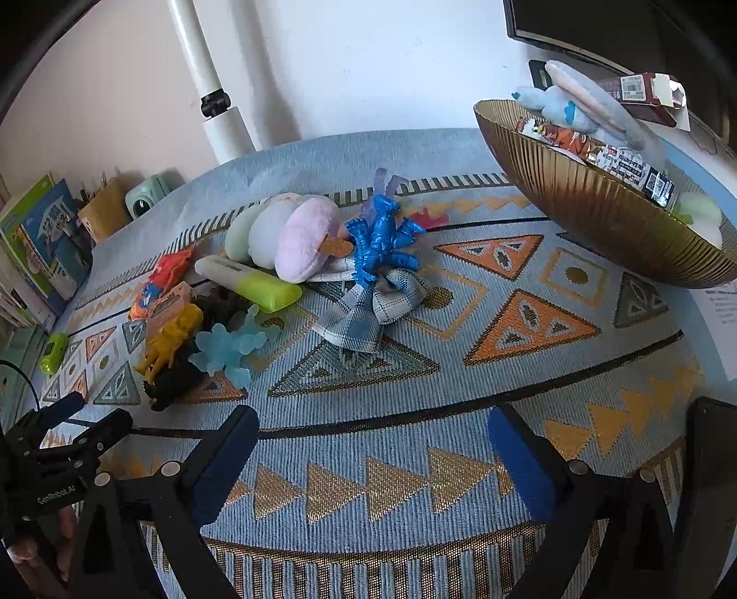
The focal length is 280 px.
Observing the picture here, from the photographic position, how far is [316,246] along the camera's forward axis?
0.152 m

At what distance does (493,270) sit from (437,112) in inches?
11.53

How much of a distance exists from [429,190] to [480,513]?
244mm

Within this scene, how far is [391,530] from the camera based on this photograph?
0.093m

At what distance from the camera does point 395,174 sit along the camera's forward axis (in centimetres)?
25.9

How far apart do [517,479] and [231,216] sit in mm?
299

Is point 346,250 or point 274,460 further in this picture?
point 346,250

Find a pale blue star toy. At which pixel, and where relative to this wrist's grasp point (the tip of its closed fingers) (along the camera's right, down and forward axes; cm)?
(228,350), offset (-8.0, -2.2, 1.4)

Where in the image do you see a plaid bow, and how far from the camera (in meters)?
[369, 309], 0.146 meters

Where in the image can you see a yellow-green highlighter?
[249, 280]

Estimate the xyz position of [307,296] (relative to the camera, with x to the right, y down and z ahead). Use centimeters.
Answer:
(-4.1, -1.8, 17.8)

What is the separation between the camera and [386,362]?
14.0 centimetres

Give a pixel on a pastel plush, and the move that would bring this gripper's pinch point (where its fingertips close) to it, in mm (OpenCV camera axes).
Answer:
(285, 235), offset (-52, -90, 28)

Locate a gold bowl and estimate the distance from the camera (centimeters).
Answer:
(599,206), 9.4 centimeters

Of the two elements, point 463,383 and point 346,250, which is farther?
point 346,250

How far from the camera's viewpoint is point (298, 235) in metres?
0.152

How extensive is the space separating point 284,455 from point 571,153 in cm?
25.2

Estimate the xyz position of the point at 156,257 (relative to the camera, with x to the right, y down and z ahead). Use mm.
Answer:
(-263, -83, 267)

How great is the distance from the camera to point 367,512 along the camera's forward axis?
9.9cm

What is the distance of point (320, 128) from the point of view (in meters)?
0.319

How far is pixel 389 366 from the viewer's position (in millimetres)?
139

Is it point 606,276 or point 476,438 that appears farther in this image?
point 606,276
